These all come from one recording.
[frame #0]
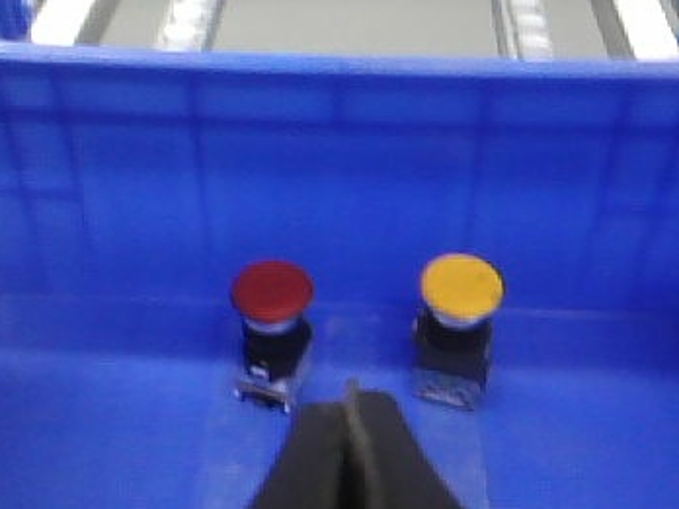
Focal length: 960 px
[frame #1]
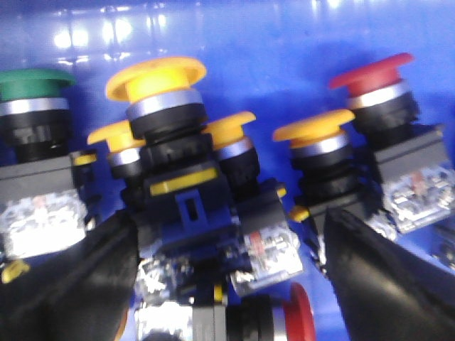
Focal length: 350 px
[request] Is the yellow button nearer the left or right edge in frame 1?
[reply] left
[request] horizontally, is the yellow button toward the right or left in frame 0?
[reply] right
